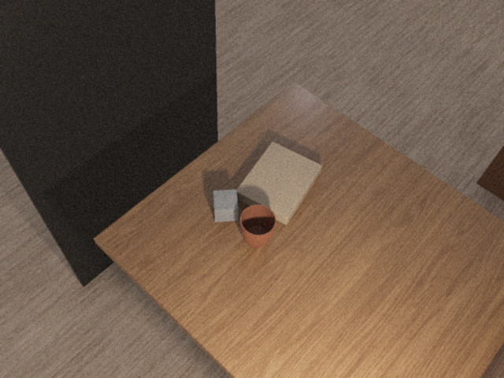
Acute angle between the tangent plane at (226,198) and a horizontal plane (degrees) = 0 deg
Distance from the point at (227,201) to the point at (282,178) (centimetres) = 16 cm
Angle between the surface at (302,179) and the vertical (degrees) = 90 deg
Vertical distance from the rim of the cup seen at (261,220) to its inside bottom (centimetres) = 8 cm
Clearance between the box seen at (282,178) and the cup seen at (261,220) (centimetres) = 3 cm
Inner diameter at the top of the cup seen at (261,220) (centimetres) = 8 cm
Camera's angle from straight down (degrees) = 34 deg
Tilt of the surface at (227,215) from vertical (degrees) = 0 deg
